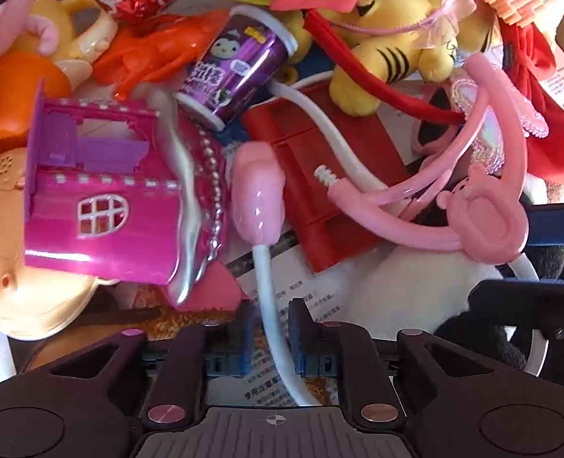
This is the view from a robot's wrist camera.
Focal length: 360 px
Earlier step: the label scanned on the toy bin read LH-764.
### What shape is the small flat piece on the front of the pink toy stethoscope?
Round, like a disc

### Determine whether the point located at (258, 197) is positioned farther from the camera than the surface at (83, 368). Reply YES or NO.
YES

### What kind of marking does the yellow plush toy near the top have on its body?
It has dark stripes on its yellow body.

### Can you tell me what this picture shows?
It shows a cluttered pile of colourful toys and small plastic items, with the dark gripper of a robot or hand-held tool along the bottom edge.

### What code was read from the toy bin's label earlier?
The code read from the toy bin's label was LH-764.

